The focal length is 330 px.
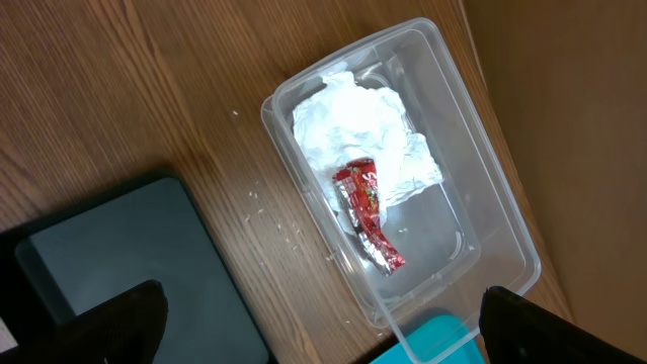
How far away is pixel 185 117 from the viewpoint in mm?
358

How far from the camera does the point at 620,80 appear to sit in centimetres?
32.5

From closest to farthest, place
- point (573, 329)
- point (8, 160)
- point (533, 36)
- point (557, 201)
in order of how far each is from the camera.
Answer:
point (573, 329), point (8, 160), point (533, 36), point (557, 201)

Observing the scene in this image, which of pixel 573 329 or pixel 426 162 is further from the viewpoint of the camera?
pixel 426 162

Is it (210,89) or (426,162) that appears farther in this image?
(426,162)

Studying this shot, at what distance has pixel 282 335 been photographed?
393mm

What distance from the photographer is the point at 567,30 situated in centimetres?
35.1

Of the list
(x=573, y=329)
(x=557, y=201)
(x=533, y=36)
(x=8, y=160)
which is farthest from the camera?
(x=557, y=201)

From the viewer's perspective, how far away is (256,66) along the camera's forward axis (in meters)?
0.377

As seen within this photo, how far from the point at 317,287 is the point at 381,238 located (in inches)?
3.98

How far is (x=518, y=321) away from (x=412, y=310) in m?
0.392

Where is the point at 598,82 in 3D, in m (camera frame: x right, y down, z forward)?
(0.293, -0.106, 0.343)

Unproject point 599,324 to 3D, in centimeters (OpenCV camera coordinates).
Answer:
(41.4, 21.3, 48.2)

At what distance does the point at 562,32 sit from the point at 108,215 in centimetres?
52.3

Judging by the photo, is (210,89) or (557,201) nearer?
(210,89)

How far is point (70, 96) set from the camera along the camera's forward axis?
329 millimetres

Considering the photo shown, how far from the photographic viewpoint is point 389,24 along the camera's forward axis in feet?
1.378

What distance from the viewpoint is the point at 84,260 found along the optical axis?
333 millimetres

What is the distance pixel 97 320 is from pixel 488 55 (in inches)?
20.39

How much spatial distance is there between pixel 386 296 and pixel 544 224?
0.276 m

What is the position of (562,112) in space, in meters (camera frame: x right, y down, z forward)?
(0.290, -0.084, 0.393)

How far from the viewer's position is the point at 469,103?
338 mm

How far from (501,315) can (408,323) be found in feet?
1.272
